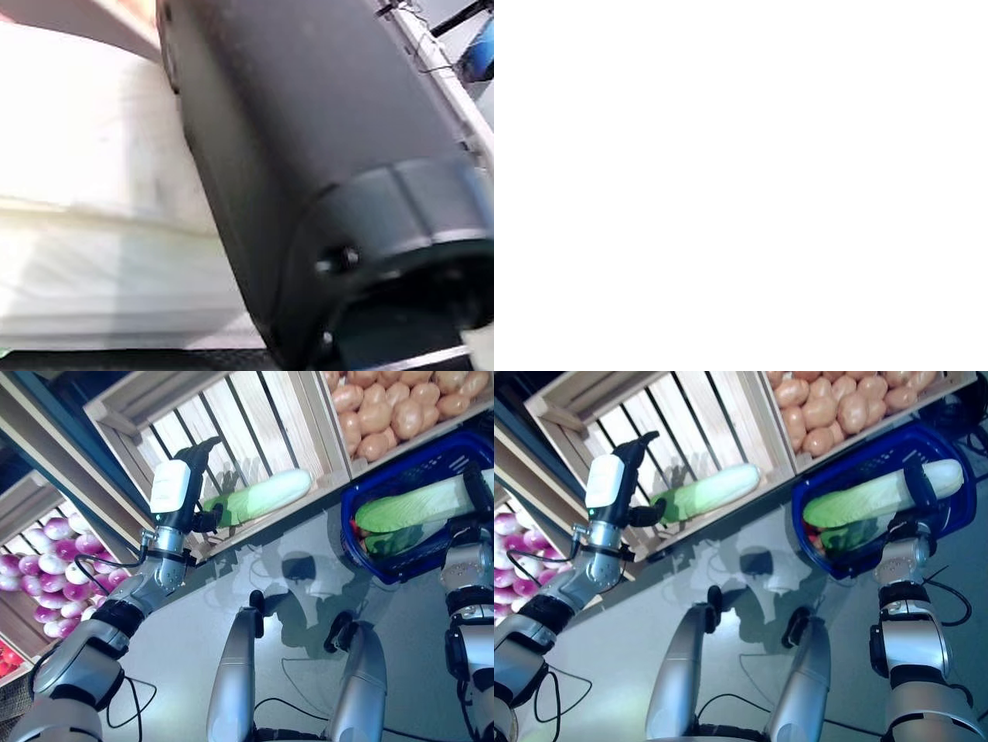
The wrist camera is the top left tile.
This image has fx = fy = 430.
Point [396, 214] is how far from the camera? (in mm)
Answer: 54 mm
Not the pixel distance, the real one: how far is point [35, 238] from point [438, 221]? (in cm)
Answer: 7.4 cm
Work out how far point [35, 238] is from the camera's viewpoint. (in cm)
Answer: 8.4 cm
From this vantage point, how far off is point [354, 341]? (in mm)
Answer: 59 mm
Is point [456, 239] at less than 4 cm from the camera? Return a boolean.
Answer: False
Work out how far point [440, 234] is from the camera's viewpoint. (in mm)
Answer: 53 mm
